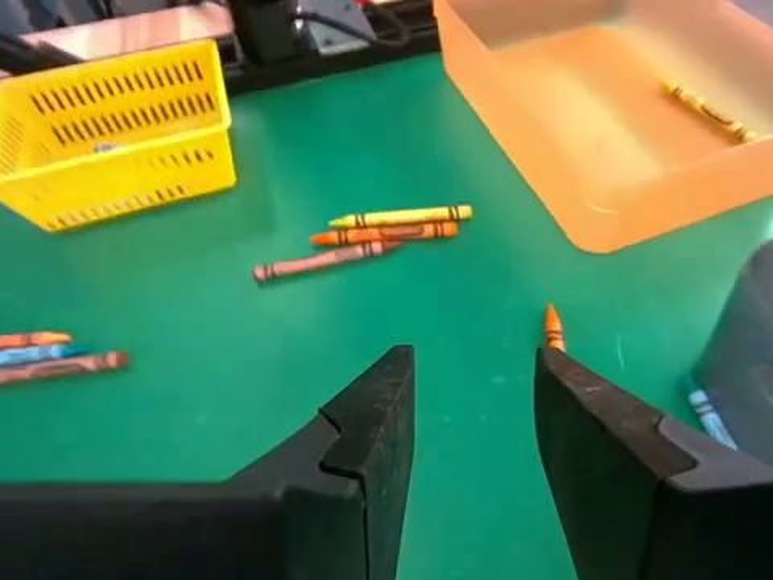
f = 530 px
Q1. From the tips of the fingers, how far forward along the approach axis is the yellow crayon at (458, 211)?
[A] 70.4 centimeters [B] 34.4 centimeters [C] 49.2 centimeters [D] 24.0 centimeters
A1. [D] 24.0 centimeters

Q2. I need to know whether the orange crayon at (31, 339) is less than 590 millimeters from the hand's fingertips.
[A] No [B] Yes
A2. [B] Yes

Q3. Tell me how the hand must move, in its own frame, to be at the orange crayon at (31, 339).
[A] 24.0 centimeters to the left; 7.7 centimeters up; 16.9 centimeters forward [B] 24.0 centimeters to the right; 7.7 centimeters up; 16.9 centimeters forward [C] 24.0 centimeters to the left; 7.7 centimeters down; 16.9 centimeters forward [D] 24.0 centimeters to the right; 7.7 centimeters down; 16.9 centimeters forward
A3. [C] 24.0 centimeters to the left; 7.7 centimeters down; 16.9 centimeters forward

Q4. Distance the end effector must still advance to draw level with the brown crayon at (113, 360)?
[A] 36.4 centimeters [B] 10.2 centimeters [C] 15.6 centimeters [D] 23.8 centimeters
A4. [C] 15.6 centimeters

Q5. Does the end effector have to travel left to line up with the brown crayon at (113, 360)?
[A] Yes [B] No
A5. [A] Yes

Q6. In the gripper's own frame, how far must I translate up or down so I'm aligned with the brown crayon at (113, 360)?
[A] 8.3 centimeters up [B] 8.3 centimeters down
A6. [B] 8.3 centimeters down

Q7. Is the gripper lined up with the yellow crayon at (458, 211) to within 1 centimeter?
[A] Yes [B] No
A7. [B] No

